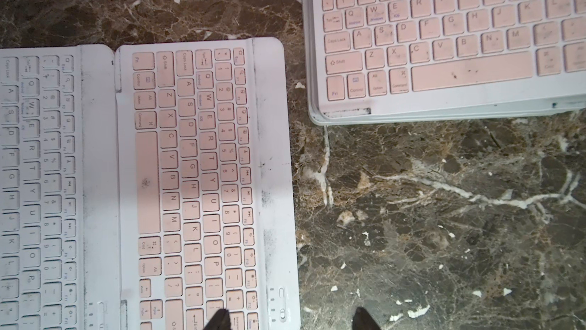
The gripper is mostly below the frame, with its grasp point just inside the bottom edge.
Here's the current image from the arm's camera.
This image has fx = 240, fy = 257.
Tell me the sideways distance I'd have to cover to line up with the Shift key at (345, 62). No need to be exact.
5 centimeters right
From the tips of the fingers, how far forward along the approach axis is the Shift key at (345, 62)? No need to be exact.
approx. 17 centimeters
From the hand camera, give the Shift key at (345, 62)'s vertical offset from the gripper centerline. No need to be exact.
8 centimeters up
